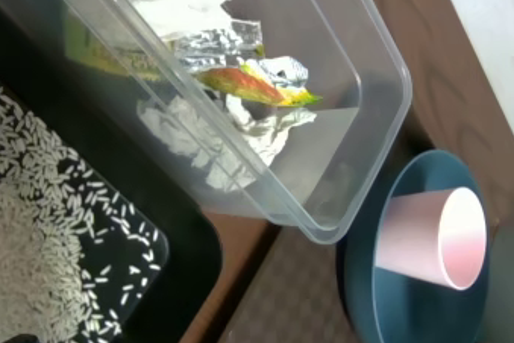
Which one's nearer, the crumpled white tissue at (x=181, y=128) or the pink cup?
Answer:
The crumpled white tissue
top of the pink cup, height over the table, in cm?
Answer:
About 8.8 centimeters
